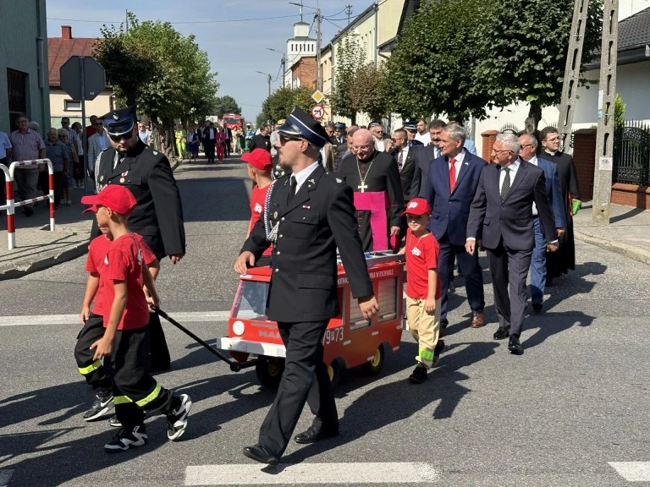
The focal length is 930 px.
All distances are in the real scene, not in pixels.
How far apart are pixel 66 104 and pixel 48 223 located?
23.7 feet

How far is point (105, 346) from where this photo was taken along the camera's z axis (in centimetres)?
507

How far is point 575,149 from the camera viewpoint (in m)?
24.6

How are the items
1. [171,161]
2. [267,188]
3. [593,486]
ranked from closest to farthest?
[593,486] < [267,188] < [171,161]

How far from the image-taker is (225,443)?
18.0 feet

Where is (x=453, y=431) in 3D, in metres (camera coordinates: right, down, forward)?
(0.79, 1.16, 5.74)

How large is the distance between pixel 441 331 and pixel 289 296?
3553 mm

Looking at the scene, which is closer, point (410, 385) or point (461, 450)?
point (461, 450)

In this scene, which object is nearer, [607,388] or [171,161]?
[607,388]

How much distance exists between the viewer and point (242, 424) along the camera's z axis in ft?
19.2

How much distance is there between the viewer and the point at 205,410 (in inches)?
244

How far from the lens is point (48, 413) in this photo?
610 cm

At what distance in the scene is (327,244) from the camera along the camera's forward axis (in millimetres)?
5086

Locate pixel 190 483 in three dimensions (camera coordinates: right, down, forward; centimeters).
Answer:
(-70, 124, 482)

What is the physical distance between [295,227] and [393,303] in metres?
2.26

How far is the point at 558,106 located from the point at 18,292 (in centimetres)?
1884

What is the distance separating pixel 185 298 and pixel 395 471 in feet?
18.7

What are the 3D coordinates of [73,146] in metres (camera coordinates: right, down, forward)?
(-6.23, -2.40, 22.98)

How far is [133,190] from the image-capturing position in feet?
21.5

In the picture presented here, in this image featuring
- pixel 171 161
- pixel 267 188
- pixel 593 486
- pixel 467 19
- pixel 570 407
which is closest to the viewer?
pixel 593 486

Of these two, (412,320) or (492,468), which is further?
(412,320)

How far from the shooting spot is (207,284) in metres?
11.3

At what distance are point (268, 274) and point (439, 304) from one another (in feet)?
4.77
